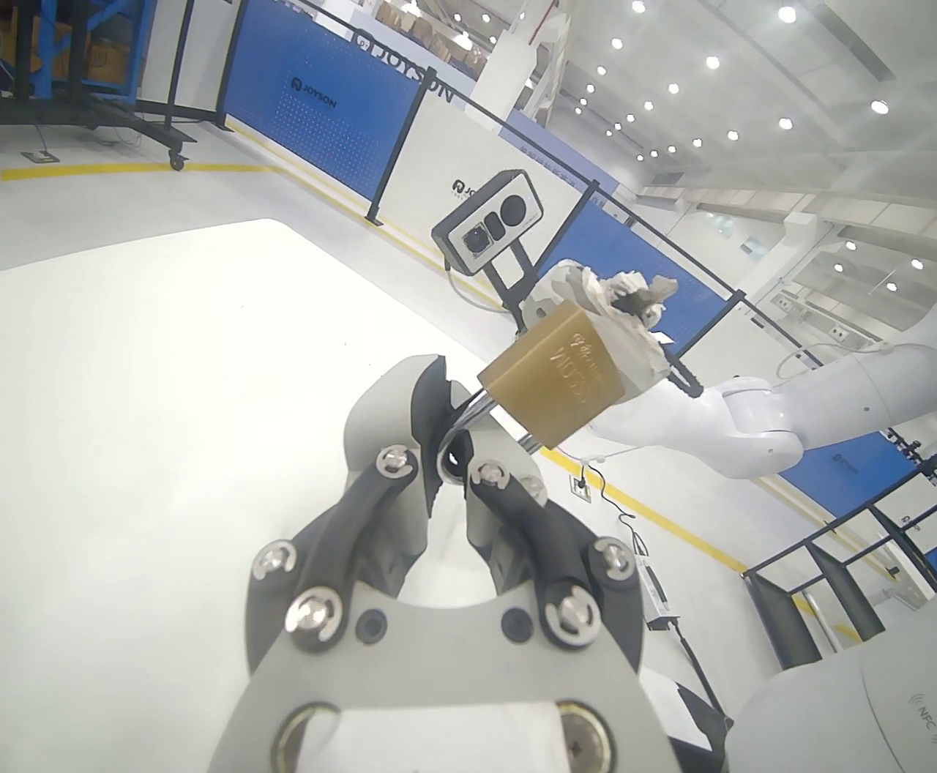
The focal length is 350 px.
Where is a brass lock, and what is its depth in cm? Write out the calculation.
Pixel: (554, 379)
Edges: (512, 416), (602, 342)
Size in pixels = √((602 - 512)² + (416 - 342)²) = 117 px
True size ≈ 3.9 cm
Distance from the camera = focal length · true size / size in pixels = 350 · 3.9 / 117 = 11.7 cm
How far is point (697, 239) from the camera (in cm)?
494.7
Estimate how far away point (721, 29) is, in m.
3.22
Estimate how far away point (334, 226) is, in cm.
256.3
